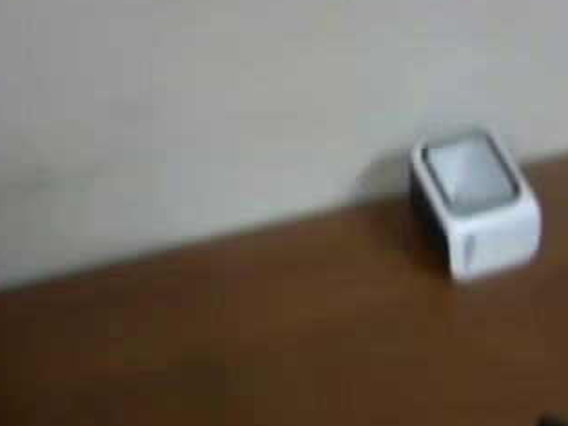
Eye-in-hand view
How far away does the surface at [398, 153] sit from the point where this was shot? That's 64.3 cm.
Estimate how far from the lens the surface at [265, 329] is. 56.3 cm.
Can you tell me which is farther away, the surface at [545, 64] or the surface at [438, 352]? My answer is the surface at [545, 64].
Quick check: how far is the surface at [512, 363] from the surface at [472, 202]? About 14.9 cm, straight-line.
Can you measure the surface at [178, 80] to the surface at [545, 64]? That's roughly 36.2 cm.
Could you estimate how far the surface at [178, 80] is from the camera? Somewhere near 53.7 cm.
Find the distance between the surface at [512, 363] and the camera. 50.8 cm or so.
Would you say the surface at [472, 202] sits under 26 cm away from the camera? No.
